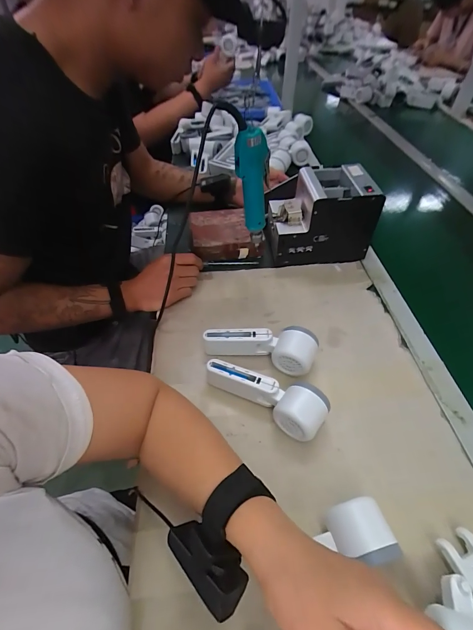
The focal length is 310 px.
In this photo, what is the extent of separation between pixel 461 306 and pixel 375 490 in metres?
1.375

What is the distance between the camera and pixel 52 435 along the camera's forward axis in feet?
0.718

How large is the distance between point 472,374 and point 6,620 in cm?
169.2

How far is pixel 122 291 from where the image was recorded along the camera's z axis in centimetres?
54.6

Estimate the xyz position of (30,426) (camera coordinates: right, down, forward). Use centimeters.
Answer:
(-13.6, 7.4, 20.5)

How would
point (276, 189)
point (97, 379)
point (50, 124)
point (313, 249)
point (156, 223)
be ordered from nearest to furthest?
1. point (97, 379)
2. point (50, 124)
3. point (313, 249)
4. point (276, 189)
5. point (156, 223)

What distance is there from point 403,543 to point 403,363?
0.763ft

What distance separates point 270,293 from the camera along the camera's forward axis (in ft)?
1.888

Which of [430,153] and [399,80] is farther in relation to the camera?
[430,153]

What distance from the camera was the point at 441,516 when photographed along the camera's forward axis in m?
0.350

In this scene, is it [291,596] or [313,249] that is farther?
[313,249]

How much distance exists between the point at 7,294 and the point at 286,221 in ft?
1.538

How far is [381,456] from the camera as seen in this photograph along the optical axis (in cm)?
40.2

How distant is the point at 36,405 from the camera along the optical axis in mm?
212

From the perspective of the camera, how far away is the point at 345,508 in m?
0.314

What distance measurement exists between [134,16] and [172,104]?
2.386 feet

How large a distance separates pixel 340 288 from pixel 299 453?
0.314m

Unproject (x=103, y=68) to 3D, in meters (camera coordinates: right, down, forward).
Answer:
(-0.212, -0.393, 0.495)

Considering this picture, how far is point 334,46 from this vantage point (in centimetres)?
171.1

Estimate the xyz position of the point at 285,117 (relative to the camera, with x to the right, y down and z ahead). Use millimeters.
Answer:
(151, -607, 955)

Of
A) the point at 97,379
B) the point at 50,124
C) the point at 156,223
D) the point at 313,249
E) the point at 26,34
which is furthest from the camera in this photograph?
the point at 156,223

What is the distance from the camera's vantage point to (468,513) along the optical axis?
347mm

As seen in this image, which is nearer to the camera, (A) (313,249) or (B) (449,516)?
(B) (449,516)
